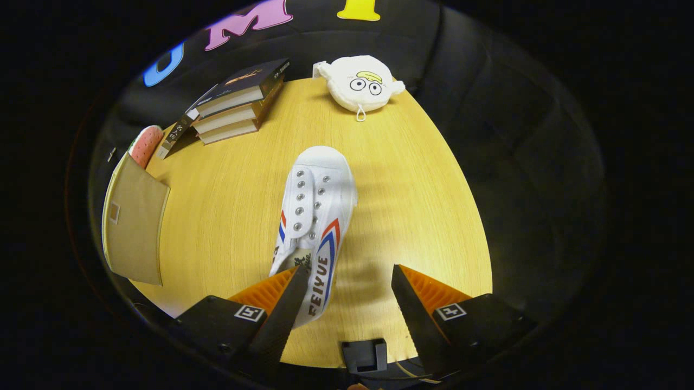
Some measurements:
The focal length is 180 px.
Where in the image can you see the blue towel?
not in frame
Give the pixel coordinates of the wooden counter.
(x=423, y=205)
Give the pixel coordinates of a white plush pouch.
(x=361, y=83)
